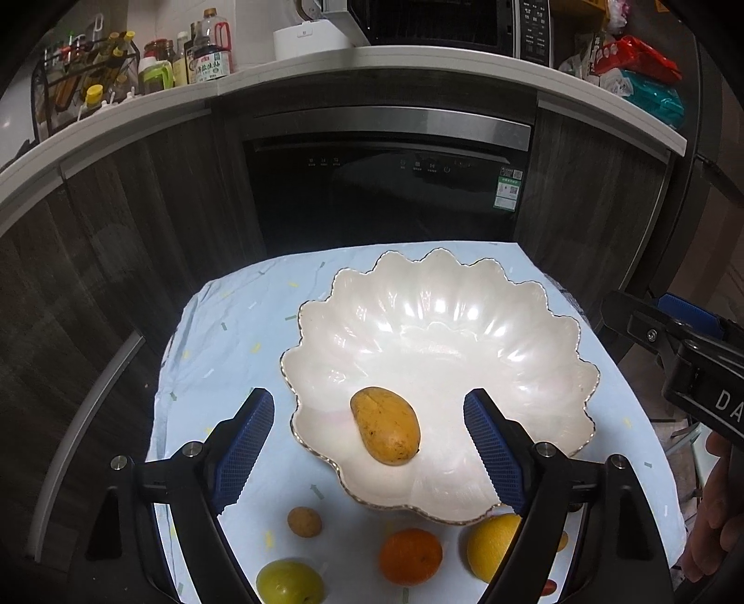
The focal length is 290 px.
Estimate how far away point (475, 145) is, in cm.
40.9
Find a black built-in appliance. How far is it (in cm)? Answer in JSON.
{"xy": [385, 199], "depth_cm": 54.0}
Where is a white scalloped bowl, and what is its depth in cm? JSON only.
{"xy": [418, 306], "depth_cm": 32.5}
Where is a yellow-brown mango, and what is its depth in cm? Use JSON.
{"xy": [385, 425], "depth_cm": 20.6}
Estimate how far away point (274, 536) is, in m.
0.171
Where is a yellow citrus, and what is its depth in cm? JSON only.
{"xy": [495, 546], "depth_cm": 12.8}
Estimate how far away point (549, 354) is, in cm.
25.3
